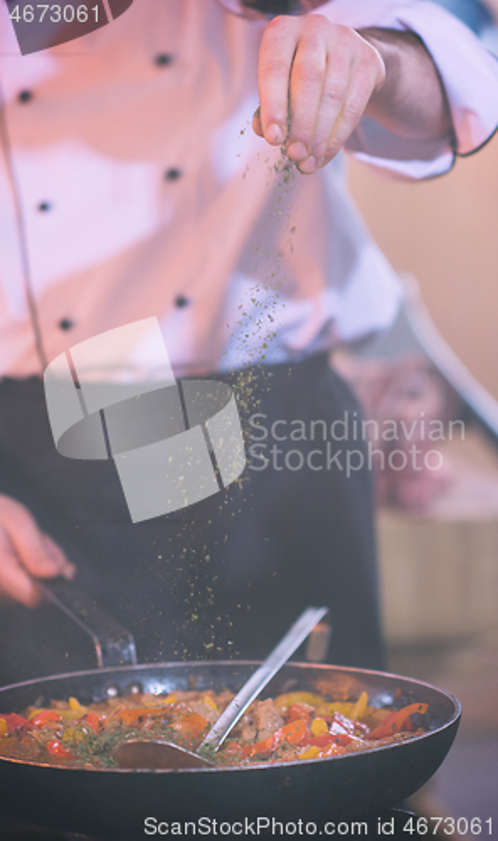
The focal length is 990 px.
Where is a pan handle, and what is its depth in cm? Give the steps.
Position in the image: (91, 623)
Endpoints: (34, 579), (135, 665)
Size in pixels = sqrt((135 - 34)^2 + (665 - 579)^2) = 133 px
Real size: about 10.6 cm
Depth = focal length * real size / size in pixels = 990 * 10.6 / 133 = 78.9 cm
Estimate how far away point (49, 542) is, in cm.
83.4
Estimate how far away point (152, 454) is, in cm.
77.7
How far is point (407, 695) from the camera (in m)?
0.739
